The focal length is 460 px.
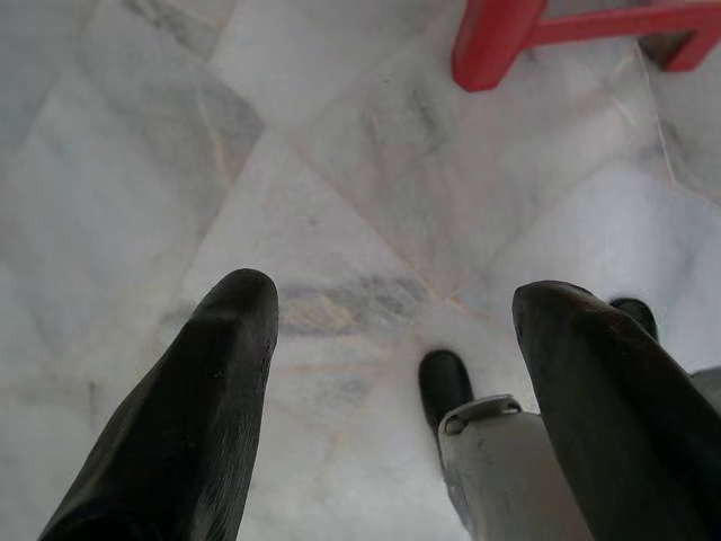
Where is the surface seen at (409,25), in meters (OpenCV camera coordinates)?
(0.064, -0.351, 0.644)

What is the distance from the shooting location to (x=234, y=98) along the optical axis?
66.4 centimetres

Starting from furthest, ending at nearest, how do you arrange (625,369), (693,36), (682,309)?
1. (682,309)
2. (693,36)
3. (625,369)

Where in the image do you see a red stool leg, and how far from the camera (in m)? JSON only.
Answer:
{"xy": [496, 45], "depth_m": 0.533}

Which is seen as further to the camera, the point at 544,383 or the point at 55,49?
the point at 55,49

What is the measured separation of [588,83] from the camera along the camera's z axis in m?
0.628

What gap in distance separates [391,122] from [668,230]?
410mm

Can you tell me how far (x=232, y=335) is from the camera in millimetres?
72

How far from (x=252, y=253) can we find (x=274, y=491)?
0.345 m

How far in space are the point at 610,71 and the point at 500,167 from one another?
0.200m

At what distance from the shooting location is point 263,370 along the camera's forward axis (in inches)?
3.67

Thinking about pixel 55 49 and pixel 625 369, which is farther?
pixel 55 49

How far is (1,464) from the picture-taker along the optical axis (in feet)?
2.274

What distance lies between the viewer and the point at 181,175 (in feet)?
2.197

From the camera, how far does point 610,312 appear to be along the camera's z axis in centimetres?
7.8

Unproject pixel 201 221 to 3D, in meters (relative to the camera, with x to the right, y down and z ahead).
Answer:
(-0.238, -0.075, 0.667)

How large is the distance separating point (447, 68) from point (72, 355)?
2.274 ft

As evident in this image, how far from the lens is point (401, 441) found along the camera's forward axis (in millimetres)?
644
